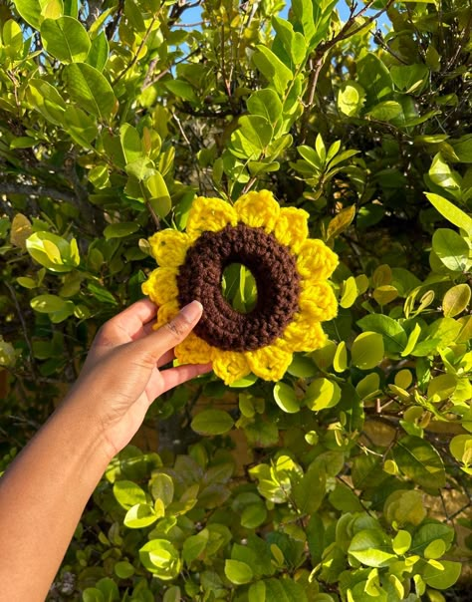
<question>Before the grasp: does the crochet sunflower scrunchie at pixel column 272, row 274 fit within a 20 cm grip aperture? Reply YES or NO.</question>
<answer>YES</answer>
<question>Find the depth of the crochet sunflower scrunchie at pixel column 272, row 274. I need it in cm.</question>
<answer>about 57.6 cm</answer>
